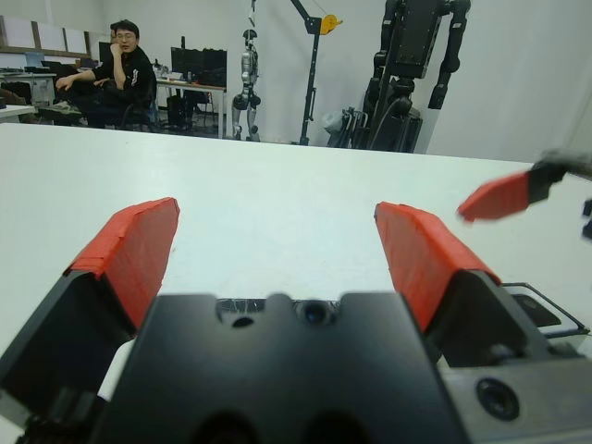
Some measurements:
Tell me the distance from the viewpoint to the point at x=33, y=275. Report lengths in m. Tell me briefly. Depth: 0.20 metres.
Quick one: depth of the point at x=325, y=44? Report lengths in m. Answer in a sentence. It's roughly 2.61 metres from the lens.
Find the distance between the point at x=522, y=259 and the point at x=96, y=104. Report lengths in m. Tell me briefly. Looks like 2.82 metres.
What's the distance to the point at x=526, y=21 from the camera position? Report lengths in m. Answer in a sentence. It's roughly 2.04 metres from the lens.
